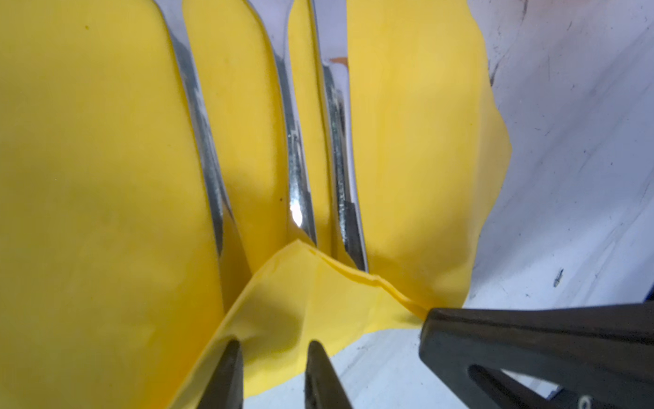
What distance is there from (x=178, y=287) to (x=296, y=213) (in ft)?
0.143

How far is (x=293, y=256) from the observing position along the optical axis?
3.80 inches

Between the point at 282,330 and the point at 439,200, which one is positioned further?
the point at 439,200

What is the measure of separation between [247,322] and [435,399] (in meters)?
0.146

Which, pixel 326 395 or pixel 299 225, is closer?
pixel 326 395

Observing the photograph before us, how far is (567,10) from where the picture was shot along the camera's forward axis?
186mm

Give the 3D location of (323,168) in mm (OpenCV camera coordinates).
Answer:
(-2, -12, 113)

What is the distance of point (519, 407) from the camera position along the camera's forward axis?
124mm

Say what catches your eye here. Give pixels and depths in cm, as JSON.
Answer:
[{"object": "marble counter", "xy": [590, 122], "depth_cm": 23.1}, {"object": "yellow napkin", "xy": [6, 147], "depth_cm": 6.0}]

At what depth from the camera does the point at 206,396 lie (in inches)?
2.81

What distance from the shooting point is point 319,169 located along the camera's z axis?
0.112m

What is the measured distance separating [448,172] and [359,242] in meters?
0.051

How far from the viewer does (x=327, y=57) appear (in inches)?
4.00

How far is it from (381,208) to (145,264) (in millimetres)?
88

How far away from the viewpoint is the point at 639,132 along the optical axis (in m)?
0.281

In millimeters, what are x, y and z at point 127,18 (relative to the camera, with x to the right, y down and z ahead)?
(-49, -43, 68)

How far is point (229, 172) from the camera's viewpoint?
9.2cm

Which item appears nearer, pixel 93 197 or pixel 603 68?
pixel 93 197
